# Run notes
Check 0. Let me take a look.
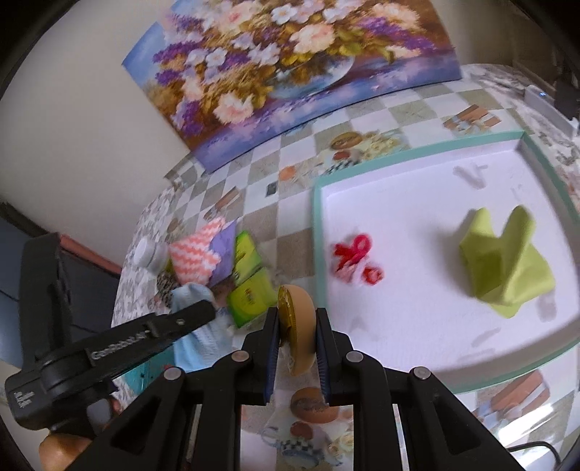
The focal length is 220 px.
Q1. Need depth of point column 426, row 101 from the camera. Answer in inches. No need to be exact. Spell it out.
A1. Nine inches.

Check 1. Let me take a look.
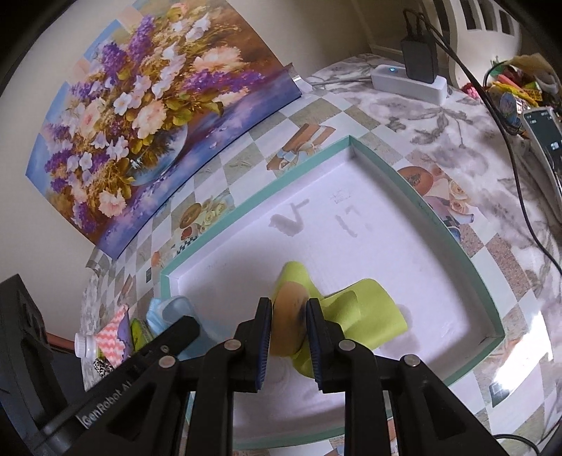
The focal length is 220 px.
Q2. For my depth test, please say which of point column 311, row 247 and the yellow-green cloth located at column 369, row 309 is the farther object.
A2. Point column 311, row 247.

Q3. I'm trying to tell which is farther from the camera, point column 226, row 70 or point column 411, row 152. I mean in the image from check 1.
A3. Point column 226, row 70.

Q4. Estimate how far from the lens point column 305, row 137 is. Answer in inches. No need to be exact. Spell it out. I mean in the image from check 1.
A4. Ten inches.

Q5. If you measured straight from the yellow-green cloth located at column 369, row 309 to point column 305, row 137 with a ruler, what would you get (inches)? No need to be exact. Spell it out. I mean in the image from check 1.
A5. Nine inches.

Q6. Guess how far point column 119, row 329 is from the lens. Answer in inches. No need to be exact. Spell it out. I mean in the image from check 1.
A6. Eleven inches.

